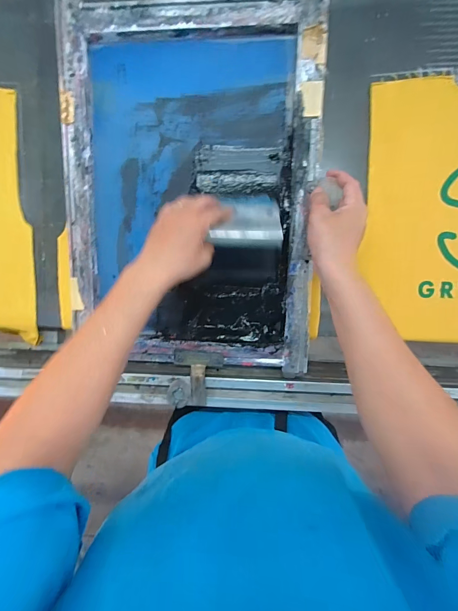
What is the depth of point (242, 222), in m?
0.46
